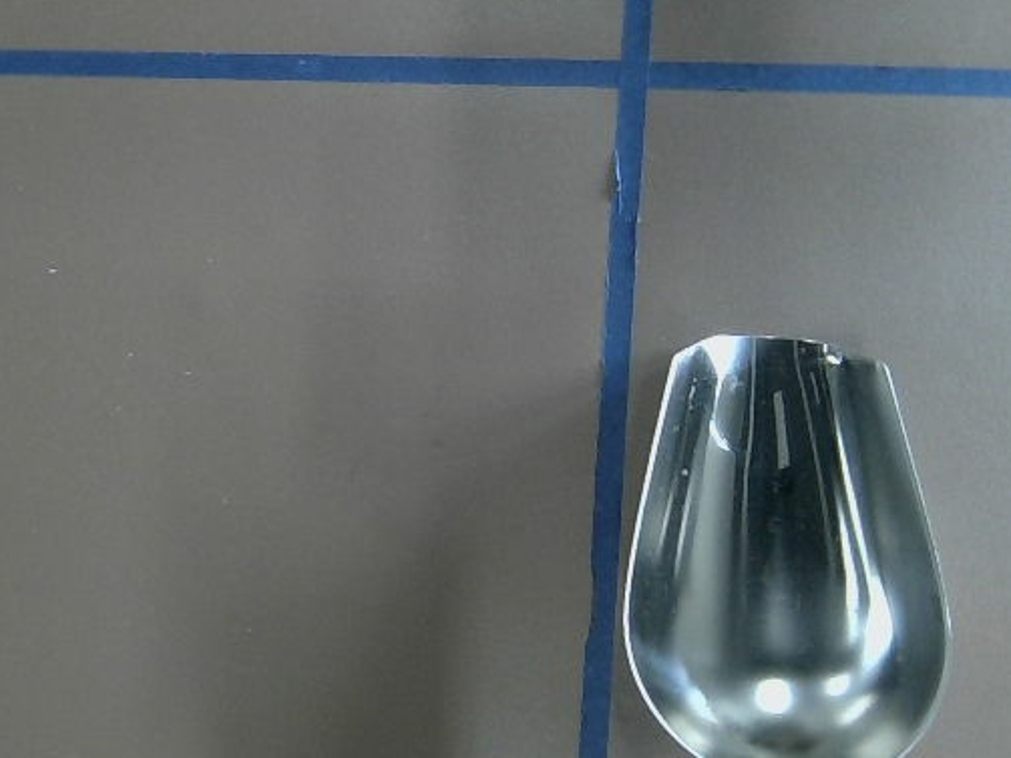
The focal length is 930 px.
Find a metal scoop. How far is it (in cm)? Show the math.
Position in the image: (784, 572)
Opposite edges: (624, 635), (947, 635)
Size in pixels = 947 - 624 = 323 px
Actual size: about 10.1 cm
Depth = focal length * actual size / size in pixels = 930 * 10.1 / 323 = 29.1 cm
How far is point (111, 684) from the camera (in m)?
0.346
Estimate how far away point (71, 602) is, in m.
0.348
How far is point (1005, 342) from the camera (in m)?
0.324
